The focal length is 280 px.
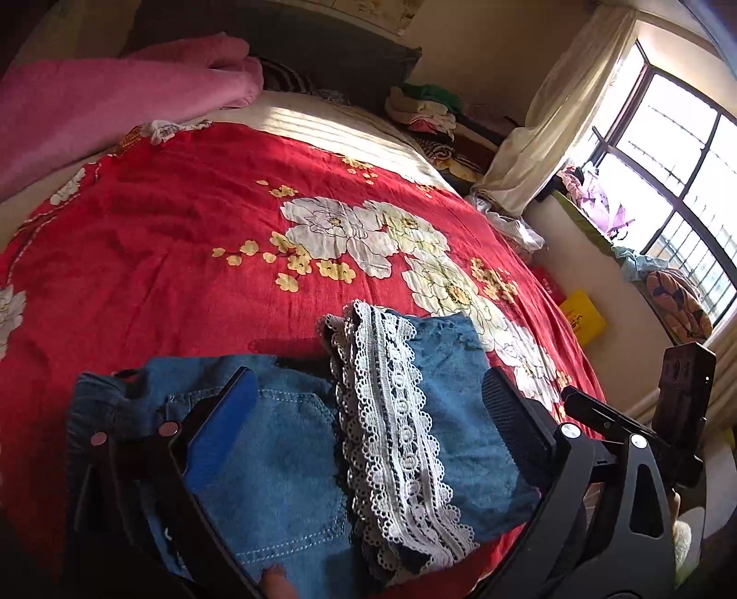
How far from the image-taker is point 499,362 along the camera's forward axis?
1.000ft

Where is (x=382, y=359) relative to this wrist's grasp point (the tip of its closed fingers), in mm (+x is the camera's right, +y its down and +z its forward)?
(10, 10, 58)

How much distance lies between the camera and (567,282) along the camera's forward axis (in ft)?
4.72

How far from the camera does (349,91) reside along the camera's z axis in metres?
1.59

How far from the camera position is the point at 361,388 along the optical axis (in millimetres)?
174

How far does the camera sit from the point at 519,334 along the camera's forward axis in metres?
0.38

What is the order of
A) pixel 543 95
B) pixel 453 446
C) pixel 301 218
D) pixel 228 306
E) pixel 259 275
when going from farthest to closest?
1. pixel 543 95
2. pixel 301 218
3. pixel 259 275
4. pixel 228 306
5. pixel 453 446

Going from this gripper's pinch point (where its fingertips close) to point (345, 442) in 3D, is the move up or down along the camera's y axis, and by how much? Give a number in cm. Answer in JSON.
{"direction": "down", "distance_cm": 5.7}

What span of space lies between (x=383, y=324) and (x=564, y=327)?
0.47 metres

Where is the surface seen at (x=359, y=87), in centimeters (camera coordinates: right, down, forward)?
(-5.9, -143.9, 159.7)

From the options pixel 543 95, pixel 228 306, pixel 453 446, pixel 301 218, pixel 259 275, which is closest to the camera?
pixel 453 446

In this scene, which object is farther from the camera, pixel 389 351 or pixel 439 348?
pixel 439 348

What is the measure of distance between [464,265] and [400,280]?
7.06 inches

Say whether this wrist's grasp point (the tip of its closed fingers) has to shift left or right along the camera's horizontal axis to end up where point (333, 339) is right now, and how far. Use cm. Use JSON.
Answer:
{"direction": "left", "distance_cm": 2.3}

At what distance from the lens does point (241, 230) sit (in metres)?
0.28

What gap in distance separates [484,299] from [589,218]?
1.79 metres

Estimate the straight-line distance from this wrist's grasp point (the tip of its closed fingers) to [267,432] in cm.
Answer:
7.1

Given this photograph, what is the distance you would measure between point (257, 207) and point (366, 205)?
19.9 centimetres

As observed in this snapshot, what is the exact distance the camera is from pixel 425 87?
1.43 meters

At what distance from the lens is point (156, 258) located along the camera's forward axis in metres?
0.21

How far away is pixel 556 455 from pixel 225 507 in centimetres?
13.7

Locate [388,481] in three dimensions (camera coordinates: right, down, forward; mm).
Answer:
(13, 115, 146)

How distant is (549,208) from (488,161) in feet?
1.78

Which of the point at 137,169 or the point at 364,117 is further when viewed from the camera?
the point at 364,117

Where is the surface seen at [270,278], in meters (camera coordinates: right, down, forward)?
(-0.091, -0.014, 0.254)

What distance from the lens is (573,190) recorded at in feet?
5.01

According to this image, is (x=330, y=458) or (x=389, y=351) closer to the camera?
(x=330, y=458)
